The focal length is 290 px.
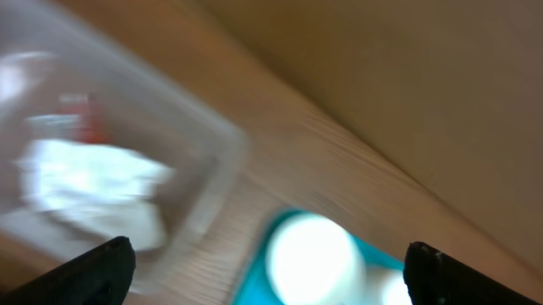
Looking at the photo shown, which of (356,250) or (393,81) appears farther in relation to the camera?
(356,250)

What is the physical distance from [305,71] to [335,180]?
17.3 cm

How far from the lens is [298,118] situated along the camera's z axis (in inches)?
17.70

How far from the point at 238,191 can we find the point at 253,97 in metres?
0.144

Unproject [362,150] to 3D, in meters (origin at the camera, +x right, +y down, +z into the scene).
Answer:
(0.151, -0.004, 0.474)

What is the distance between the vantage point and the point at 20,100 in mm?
334

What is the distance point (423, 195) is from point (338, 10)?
0.344 metres

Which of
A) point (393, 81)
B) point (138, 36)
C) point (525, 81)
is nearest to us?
point (525, 81)

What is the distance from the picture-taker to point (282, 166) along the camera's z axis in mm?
422

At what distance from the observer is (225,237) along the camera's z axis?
37.3 centimetres

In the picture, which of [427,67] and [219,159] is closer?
[427,67]

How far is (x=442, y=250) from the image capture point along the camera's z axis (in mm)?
479

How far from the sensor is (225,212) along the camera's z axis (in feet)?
1.251

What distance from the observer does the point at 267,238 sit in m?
0.390

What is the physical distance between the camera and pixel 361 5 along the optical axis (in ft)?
1.030

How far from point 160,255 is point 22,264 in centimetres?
13.9

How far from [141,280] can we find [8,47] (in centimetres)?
32.3

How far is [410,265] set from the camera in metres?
0.093

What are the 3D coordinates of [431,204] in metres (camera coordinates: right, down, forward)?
(0.277, 0.091, 0.493)

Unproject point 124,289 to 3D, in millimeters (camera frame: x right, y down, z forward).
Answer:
(-47, 44, 90)

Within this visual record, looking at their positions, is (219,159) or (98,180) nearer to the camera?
(98,180)

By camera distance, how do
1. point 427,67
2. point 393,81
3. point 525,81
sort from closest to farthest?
point 525,81 < point 427,67 < point 393,81

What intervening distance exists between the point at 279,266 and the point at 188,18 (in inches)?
14.99
